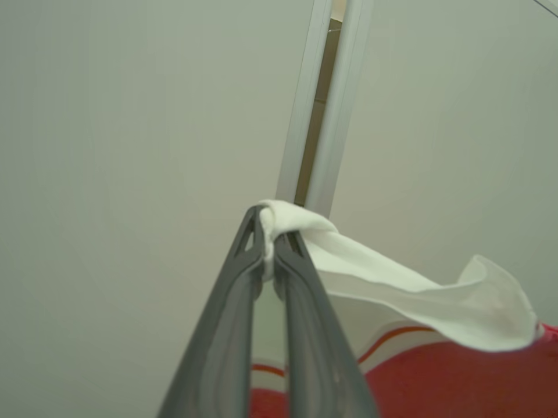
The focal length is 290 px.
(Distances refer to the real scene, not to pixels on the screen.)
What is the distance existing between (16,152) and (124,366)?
0.295 meters

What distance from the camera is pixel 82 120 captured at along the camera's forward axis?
30.8 centimetres

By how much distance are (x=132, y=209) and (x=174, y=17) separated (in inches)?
9.78

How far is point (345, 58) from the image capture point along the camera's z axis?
1.254 ft

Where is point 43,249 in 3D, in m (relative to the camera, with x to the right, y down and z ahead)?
(-0.278, 0.048, 0.311)

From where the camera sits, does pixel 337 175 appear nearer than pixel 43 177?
No

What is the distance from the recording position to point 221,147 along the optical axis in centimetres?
37.0

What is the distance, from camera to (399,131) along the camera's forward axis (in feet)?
1.511

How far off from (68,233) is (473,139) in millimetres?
644

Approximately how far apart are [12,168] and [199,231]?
0.226m

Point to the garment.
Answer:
(408, 295)

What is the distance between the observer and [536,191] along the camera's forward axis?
22.86 inches

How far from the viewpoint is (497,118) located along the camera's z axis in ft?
1.735

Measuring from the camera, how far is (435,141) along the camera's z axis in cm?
48.6

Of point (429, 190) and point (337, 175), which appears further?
point (429, 190)

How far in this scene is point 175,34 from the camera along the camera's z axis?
0.338m

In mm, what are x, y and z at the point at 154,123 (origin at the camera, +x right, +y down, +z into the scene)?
(-154, -107, 338)

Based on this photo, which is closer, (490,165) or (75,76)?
(75,76)
